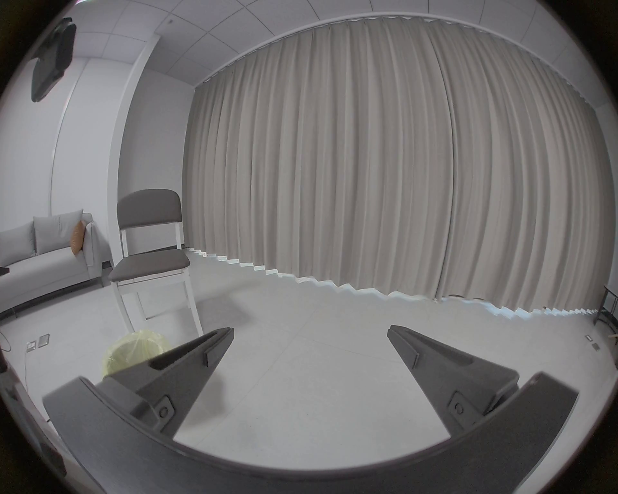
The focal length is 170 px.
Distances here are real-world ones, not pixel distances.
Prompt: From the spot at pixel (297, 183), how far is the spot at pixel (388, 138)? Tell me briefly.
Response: approx 0.84 metres

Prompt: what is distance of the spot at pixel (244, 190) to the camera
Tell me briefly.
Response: 1.76 metres from the camera.

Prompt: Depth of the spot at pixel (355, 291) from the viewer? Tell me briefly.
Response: It's 1.39 metres away.

